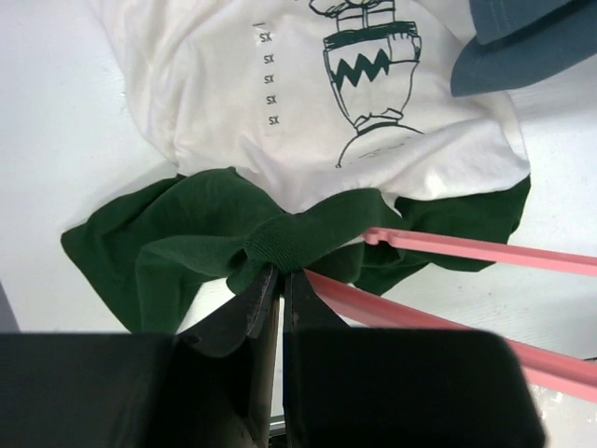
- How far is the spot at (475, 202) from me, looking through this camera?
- 0.347 m
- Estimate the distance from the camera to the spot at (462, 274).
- 0.403 m
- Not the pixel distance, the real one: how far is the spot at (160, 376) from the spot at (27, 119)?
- 0.428 m
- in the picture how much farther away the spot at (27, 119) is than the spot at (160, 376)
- 0.321 m
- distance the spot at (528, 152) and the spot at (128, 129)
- 0.410 m
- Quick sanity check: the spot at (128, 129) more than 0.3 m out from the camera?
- yes
